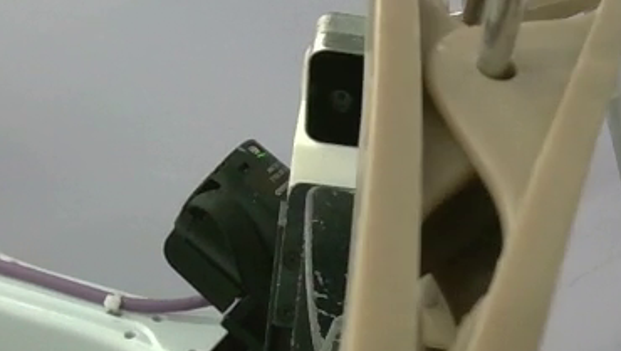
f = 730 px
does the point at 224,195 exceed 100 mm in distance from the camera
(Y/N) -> Y
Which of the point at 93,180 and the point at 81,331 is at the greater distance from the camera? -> point at 93,180
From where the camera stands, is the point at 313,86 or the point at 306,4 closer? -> point at 313,86
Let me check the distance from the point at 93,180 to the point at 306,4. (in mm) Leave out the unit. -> 272
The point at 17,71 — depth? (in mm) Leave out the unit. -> 741
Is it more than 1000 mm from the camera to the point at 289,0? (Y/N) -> N
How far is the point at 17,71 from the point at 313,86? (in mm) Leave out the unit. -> 564
